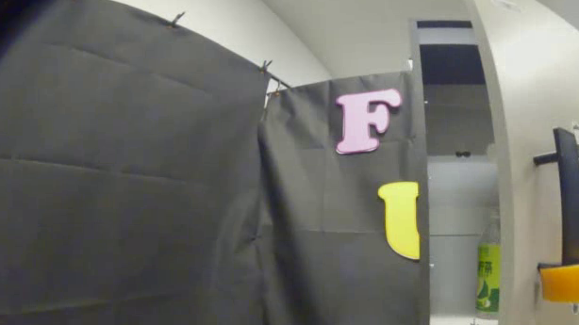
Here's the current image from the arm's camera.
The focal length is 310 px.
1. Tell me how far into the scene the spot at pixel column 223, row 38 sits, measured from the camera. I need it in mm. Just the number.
1863
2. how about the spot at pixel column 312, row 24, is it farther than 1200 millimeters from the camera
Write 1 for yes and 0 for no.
1
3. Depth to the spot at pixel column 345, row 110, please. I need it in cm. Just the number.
137
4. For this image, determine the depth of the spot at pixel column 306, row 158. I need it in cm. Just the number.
132
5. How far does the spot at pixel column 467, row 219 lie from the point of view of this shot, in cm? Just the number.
63
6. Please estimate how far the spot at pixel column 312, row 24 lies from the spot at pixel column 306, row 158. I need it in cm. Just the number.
202
